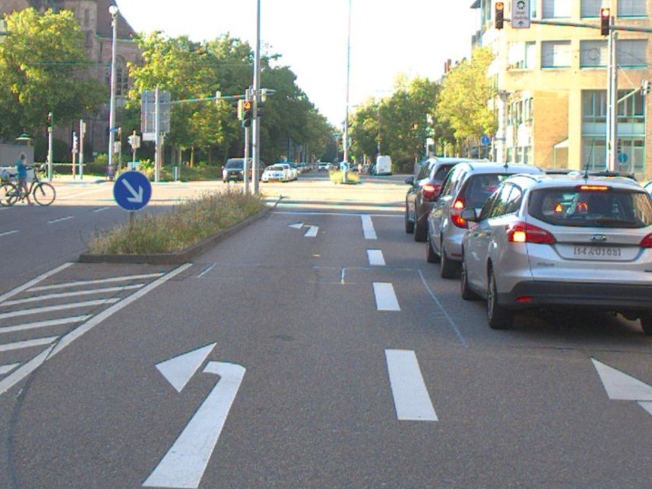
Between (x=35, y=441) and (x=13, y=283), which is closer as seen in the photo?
(x=35, y=441)

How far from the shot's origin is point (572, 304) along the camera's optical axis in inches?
468

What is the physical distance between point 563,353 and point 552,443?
12.4 ft

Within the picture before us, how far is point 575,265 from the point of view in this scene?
11893 millimetres

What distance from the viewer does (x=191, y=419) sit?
303 inches

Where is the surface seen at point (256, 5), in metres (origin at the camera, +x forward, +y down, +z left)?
(45.38, -8.19, 2.50)

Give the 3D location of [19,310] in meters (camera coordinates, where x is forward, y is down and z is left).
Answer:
(13.17, 0.65, 3.17)

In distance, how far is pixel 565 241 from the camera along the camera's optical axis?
12009 millimetres

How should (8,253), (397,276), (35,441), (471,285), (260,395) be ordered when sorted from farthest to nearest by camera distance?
(8,253), (397,276), (471,285), (260,395), (35,441)

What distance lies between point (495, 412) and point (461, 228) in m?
9.38

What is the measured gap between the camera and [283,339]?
37.7ft

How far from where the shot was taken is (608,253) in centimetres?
1191

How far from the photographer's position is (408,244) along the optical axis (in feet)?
81.1

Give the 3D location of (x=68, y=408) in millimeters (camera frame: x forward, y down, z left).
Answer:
(7989, 975, 1608)

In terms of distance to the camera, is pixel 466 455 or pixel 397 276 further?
pixel 397 276

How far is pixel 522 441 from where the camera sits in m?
7.54

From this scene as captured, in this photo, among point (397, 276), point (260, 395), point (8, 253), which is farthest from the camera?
point (8, 253)

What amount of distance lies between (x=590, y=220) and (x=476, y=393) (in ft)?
11.1

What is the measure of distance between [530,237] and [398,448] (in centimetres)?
521

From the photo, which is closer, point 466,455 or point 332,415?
point 466,455

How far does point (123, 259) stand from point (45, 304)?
5.15 meters

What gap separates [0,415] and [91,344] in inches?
118

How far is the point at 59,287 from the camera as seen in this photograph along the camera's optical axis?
1557 cm
